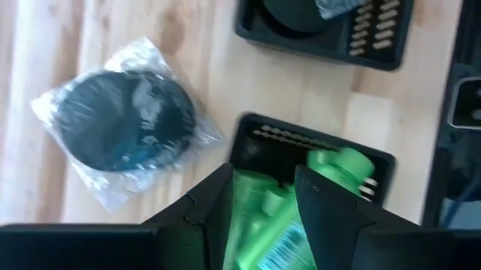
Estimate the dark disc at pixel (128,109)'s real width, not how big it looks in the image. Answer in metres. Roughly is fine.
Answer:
Best guess: 0.10 metres.
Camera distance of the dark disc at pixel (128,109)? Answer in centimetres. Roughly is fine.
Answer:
It's 18 centimetres away.
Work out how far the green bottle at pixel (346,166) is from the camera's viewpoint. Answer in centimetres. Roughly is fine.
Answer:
15 centimetres, roughly.
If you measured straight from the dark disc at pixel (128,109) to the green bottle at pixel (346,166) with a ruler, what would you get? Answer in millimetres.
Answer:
Close to 155 millimetres.
